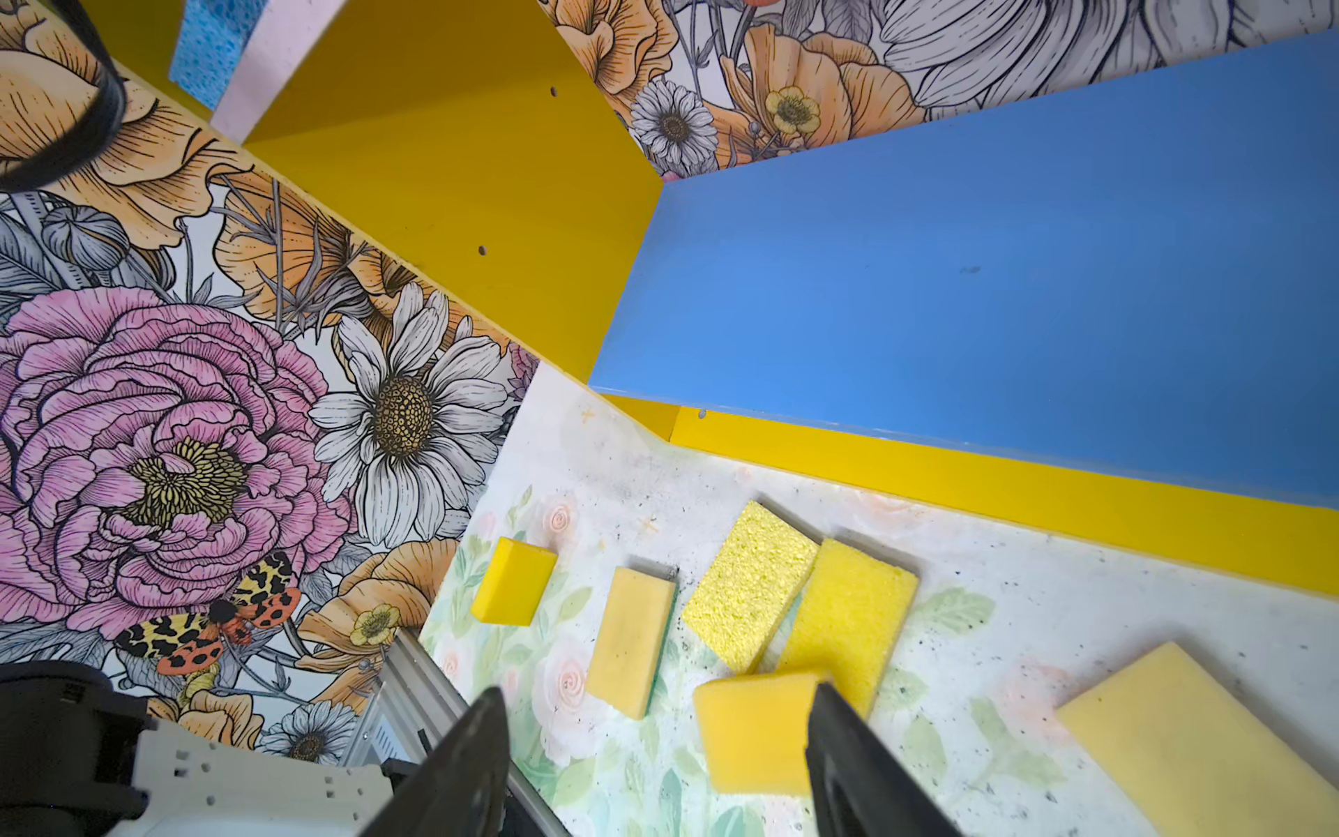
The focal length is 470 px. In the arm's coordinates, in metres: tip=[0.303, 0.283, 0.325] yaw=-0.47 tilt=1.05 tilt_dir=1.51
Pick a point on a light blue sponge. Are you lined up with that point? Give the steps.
Light blue sponge: pixel (203, 51)
Spot straight below the gripper: (908, 693)
Offset right in the picture ≈ -0.149 m
Offset up in the picture ≈ 0.223 m
Picture right, in the arm's axes = (cos(yaw), sin(yaw)) = (cos(-0.47), sin(-0.47)) = (0.892, -0.453)
Picture up, in the arm's axes = (-sin(yaw), cos(yaw)) = (0.453, 0.892)
Move = offset right * picture right + offset up * picture up = -0.149 * (0.892, -0.453) + 0.223 * (0.453, 0.892) = (-0.032, 0.266) m
Goal = tip + move = (0.303, 0.283) + (-0.032, 0.266) = (0.271, 0.549) m
Length of the move = sqrt((-0.032)^2 + 0.266^2) = 0.268 m
Lined up (within 0.02 m)? 0.268 >= 0.02, so no
